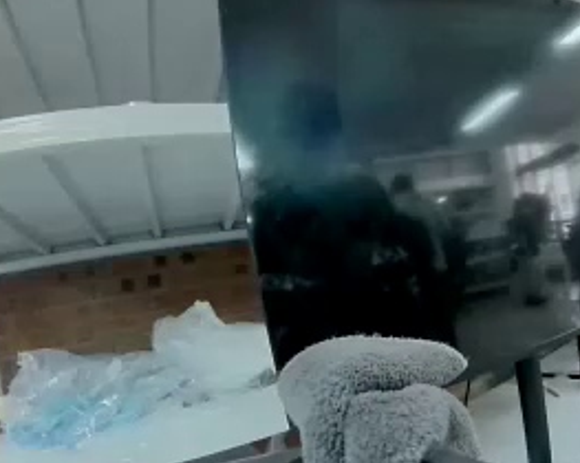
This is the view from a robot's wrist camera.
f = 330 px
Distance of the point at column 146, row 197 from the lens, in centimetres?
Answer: roughly 68.3 cm
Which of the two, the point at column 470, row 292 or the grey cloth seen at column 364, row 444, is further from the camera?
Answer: the point at column 470, row 292
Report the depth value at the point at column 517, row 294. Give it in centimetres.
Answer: roughly 40.5 cm
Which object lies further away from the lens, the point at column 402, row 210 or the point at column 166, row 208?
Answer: the point at column 166, row 208
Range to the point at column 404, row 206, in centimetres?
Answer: roughly 40.2 cm
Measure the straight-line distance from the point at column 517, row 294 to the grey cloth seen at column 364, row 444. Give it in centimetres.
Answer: roughly 44.4 cm
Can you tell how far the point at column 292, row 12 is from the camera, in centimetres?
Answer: roughly 42.9 cm
